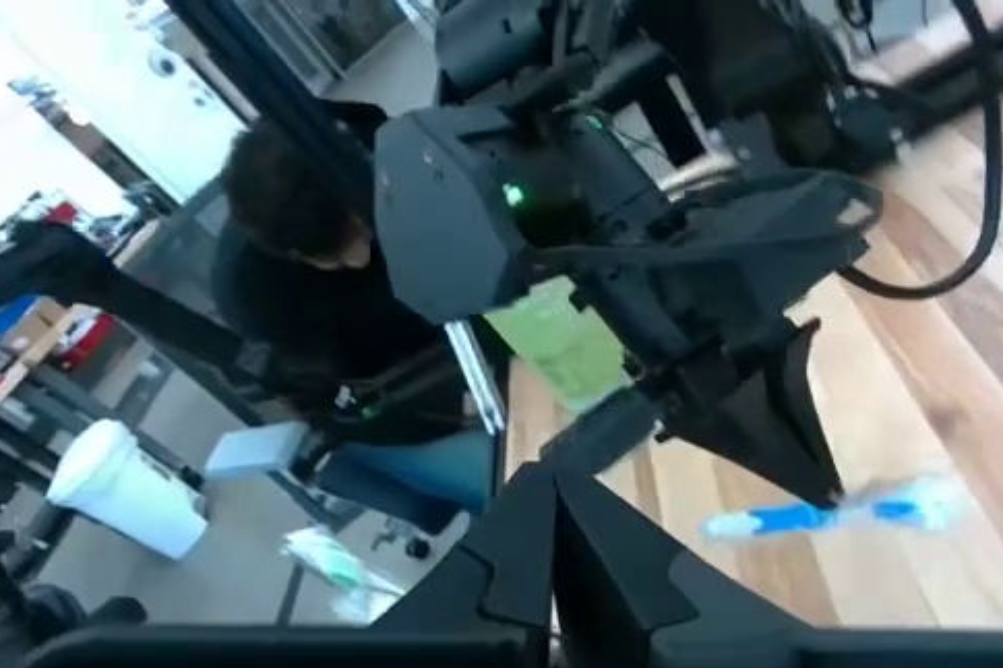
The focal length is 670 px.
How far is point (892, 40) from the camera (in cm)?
69.1
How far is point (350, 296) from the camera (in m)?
0.827
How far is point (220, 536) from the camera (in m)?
2.863
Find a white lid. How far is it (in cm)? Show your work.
Location: (98, 453)
Endpoints: (59, 503), (121, 423)
Size in pixels = sqrt((121 - 59)^2 + (503 - 423)^2) = 101 px
Actual size ≈ 39.1 cm
Depth = focal length * actual size / size in pixels = 670 * 39.1 / 101 = 259.4 cm
